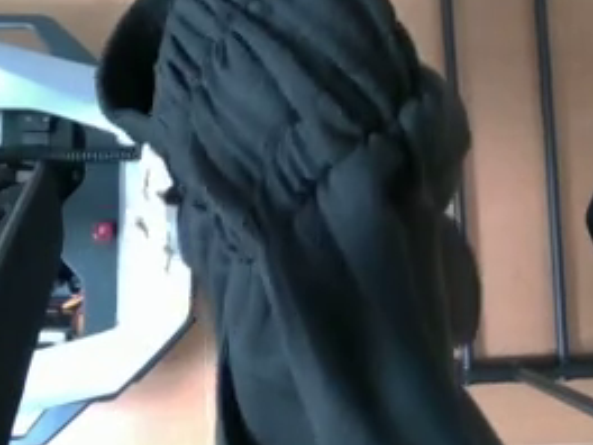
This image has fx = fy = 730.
(1) depth of pixel (360, 237)
Give it in cm. Just the number.
Solution: 16.3
(2) Depth to pixel (64, 10), please. Give it in cm. Just the number.
Solution: 119.4
(3) Pixel (68, 315) is how far from the camera? Give it in cm. Just the number.
Solution: 100.5
(4) Find the depth of pixel (158, 414). Give it in cm. Just the number.
Solution: 123.2
(5) For the log: distance between pixel (64, 10) and pixel (158, 414)? Give it in cm. Just the number.
Solution: 70.5
(6) Given pixel (131, 210) and pixel (535, 43), return the one closer to the camera.
Solution: pixel (131, 210)
(7) distance camera pixel (196, 392)
Give it in cm. Just the number.
Solution: 123.5
(8) Estimate the real-world distance between pixel (68, 315) and pixel (131, 210). Give it in cm. Just the number.
Solution: 17.7
